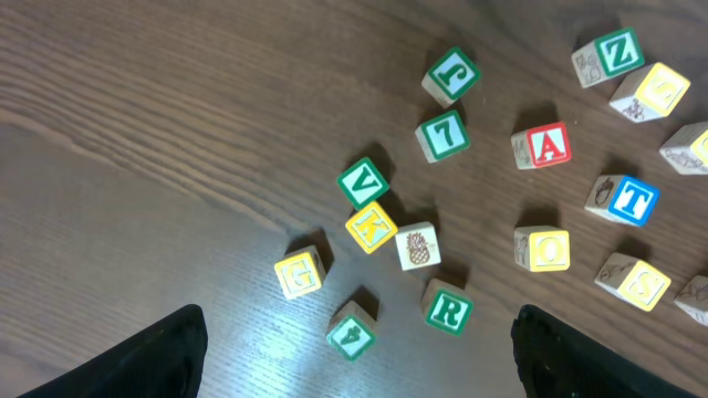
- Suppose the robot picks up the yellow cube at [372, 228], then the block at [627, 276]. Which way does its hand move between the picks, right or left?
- right
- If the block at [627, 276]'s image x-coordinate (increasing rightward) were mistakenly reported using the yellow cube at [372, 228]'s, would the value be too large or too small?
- too small
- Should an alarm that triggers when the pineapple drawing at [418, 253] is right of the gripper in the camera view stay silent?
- no
